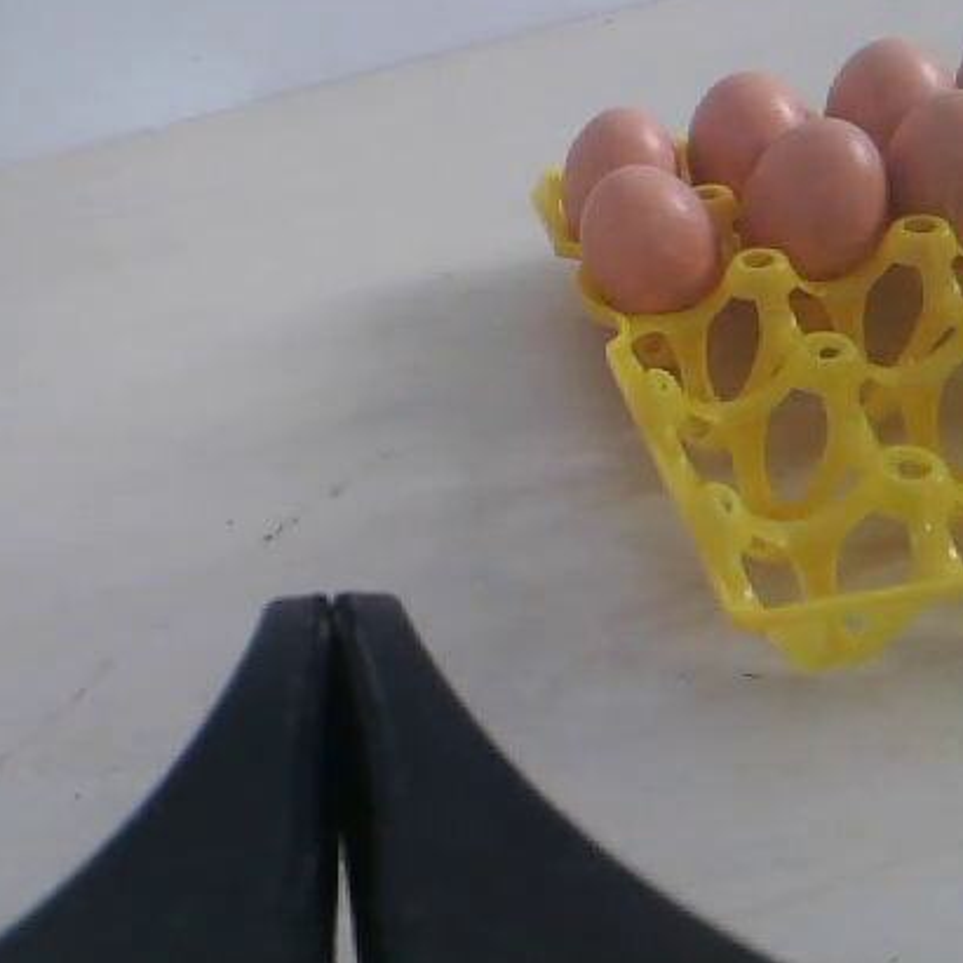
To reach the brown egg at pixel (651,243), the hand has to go right.
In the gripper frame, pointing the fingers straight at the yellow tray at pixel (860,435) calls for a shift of 5.6 inches to the right and 2.0 inches down.
